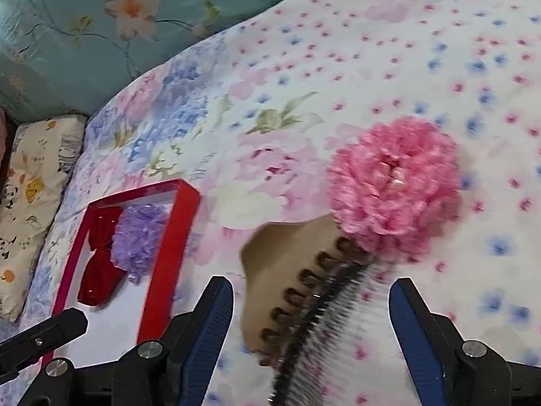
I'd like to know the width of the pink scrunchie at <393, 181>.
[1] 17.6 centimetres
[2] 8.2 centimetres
2
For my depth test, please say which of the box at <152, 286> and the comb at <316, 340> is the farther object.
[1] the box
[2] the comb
1
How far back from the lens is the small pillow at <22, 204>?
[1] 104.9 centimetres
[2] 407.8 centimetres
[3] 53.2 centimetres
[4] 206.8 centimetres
3
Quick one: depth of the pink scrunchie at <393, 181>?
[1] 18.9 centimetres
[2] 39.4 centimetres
1
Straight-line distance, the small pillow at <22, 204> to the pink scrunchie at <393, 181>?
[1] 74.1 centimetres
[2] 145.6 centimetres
1
